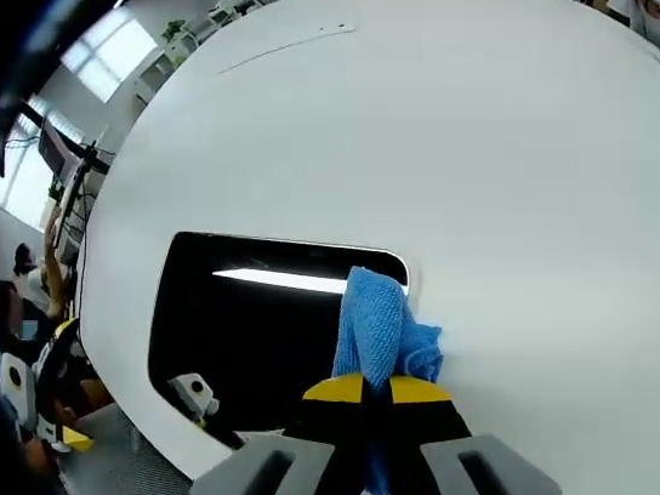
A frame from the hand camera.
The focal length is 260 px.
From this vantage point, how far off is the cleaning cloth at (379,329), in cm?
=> Roughly 9.7cm
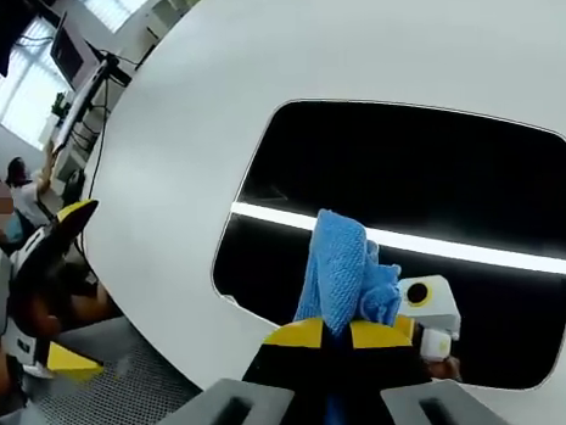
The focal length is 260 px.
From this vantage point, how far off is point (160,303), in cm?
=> Roughly 20.4cm
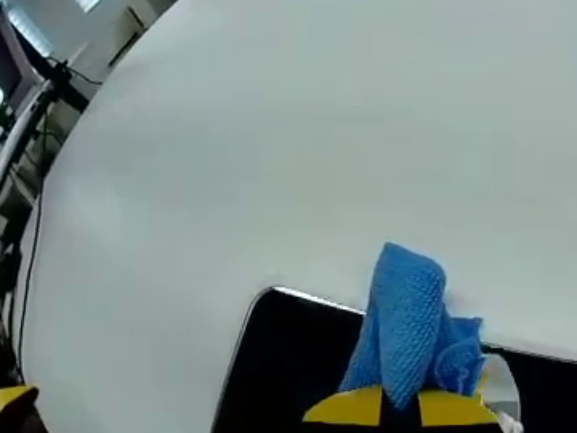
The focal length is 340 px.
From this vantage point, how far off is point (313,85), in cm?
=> Roughly 22.9cm
